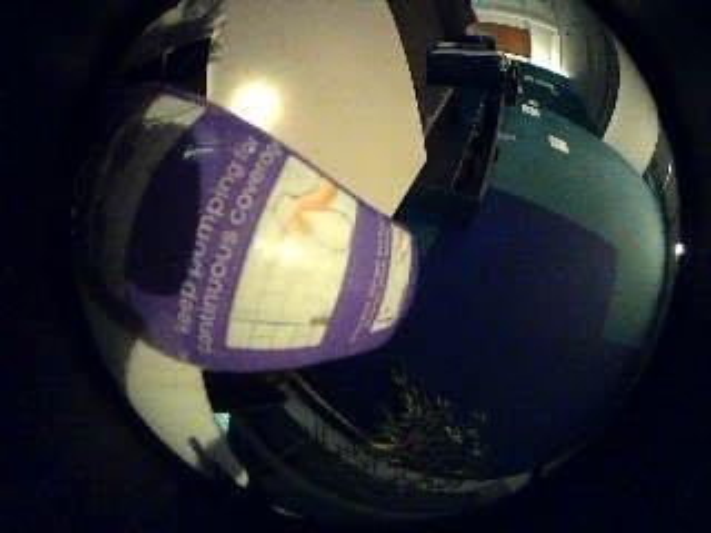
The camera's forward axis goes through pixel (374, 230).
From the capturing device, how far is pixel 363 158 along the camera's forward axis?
1.236 ft

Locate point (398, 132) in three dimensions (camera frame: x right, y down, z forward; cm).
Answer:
(6.1, -26.0, 44.4)

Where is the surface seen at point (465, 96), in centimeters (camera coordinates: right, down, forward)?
(149.5, -214.0, 218.6)

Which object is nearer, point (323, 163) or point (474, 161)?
point (323, 163)

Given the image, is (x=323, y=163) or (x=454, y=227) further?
(x=454, y=227)

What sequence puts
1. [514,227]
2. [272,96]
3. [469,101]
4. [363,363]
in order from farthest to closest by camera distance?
[469,101] → [514,227] → [363,363] → [272,96]

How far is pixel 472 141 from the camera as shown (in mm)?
1847

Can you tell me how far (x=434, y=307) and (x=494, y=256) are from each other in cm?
75.4

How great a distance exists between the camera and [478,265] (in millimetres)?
1379

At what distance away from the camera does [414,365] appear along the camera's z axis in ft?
3.258

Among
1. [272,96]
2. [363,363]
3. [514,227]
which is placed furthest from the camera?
[514,227]

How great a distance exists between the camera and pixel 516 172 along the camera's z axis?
1861 mm

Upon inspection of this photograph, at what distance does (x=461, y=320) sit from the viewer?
3.672 feet

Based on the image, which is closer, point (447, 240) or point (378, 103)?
point (378, 103)

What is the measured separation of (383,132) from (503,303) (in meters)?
1.532

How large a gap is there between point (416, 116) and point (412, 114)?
0.033 meters

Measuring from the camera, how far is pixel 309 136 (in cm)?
26.3

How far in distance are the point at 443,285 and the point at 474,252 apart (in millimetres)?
459

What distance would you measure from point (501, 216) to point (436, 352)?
1522 millimetres

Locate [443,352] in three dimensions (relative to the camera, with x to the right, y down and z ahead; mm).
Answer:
(490, 964, 994)

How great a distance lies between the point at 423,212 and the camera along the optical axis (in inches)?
69.09

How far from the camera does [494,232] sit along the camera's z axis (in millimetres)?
1527

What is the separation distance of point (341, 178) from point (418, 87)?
7.530 feet
